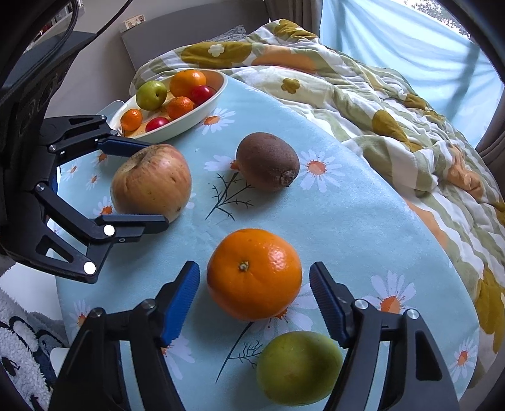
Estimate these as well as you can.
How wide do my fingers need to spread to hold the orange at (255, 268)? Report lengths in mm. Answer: My estimate is 54 mm.
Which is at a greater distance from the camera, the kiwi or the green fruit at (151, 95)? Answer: The green fruit is the farther one.
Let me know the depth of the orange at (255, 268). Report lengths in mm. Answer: Roughly 98 mm from the viewpoint.
